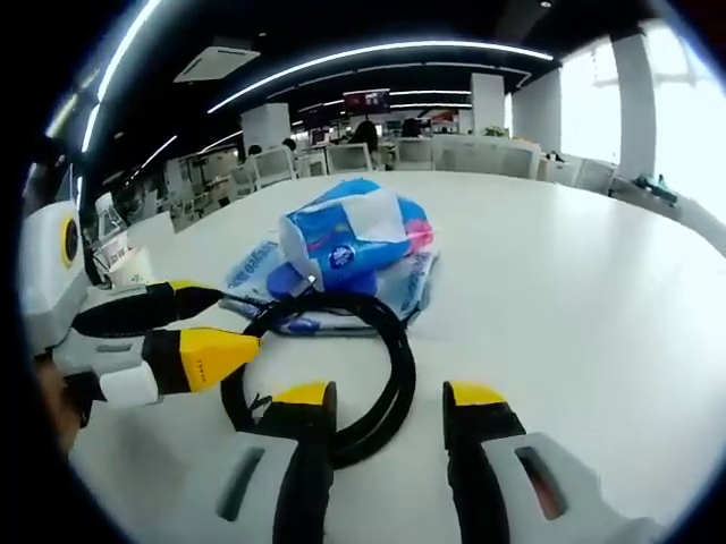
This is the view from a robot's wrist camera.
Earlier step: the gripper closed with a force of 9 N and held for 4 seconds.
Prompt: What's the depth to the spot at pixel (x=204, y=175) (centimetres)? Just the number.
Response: 384.7

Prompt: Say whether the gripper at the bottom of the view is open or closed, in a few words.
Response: It is open.

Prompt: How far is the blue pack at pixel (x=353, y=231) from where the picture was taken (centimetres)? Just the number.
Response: 21.3

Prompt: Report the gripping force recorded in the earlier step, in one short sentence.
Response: The gripping force recorded was 9 N.

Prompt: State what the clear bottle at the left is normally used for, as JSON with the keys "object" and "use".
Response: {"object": "clear bottle", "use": "holding a drink"}

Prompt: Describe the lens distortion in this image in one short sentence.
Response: The image has strong fisheye distortion, with curved lines and dark rounded edges.

